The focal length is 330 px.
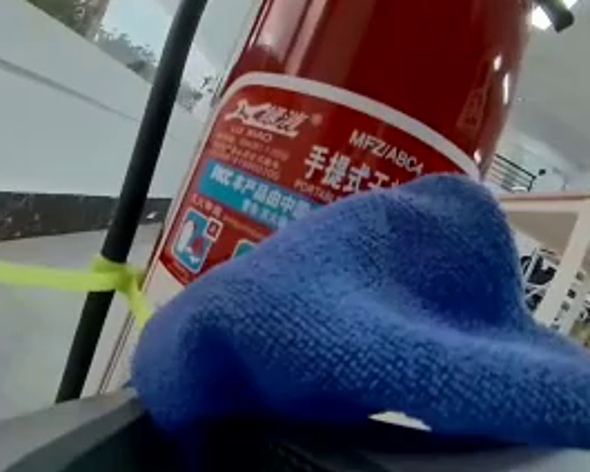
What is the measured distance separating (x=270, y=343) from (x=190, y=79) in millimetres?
1757

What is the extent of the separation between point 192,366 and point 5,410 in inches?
10.67

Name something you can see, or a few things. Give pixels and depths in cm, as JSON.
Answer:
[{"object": "bunched blue terry cloth", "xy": [368, 308], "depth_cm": 8.4}, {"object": "upright red metal fire extinguisher", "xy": [379, 85], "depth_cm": 11.5}]

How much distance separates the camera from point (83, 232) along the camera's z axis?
2.165 ft

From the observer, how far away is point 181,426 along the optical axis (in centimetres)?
8.6

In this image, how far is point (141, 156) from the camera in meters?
0.145

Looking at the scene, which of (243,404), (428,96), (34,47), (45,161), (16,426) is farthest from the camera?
(45,161)

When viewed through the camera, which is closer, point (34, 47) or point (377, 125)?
point (377, 125)

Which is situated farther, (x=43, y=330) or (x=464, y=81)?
(x=43, y=330)

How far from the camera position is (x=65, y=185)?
1.780 feet

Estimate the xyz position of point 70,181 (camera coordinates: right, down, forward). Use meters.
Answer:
(-0.435, -0.109, 0.553)

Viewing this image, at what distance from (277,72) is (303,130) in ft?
0.077

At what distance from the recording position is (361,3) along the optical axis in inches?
4.68

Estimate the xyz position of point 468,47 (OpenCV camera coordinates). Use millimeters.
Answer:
(74, -73, 127)

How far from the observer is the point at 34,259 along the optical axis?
447 millimetres

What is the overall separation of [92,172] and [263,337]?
692 mm

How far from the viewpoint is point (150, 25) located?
1.062 metres

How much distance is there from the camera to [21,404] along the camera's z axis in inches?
8.55
